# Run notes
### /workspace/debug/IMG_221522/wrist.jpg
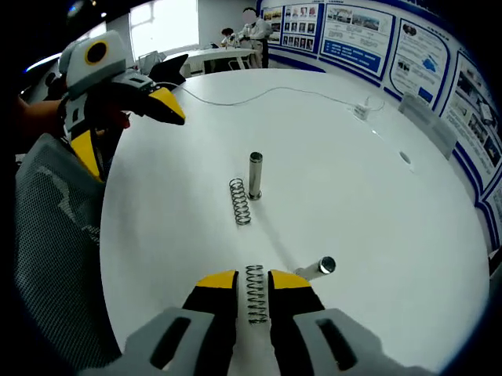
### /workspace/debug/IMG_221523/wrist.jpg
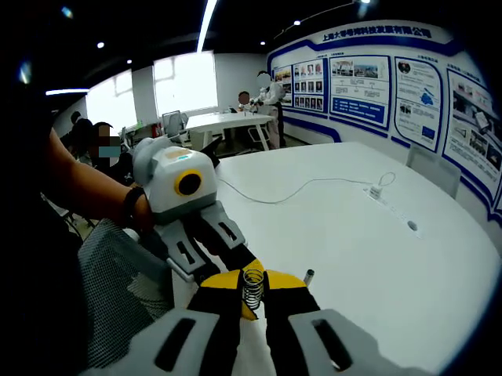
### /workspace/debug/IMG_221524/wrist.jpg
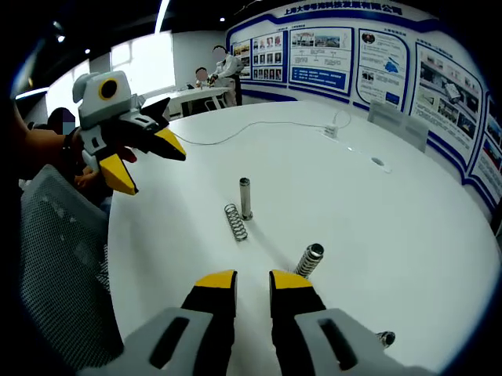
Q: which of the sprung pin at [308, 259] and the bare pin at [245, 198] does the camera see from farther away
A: The bare pin is farther.
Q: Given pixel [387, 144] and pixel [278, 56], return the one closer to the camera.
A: Going with pixel [387, 144].
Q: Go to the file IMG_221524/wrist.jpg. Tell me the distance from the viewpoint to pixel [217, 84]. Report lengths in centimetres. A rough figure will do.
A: Pixel [217, 84] sits about 218 cm away.
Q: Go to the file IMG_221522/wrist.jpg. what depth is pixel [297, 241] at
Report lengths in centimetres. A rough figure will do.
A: That's 16 cm.
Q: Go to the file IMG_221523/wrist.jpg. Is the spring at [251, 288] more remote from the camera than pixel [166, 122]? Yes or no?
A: no
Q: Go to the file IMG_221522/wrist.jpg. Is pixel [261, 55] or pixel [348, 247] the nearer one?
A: Pixel [348, 247] is closer.
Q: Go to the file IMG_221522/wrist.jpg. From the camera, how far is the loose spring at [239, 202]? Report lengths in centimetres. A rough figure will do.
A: It's about 18 cm away.
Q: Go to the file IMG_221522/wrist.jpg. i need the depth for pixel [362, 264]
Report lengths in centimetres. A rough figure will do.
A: It's about 14 cm away.
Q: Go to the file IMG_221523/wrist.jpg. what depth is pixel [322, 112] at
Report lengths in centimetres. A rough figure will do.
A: 267 cm from the camera.
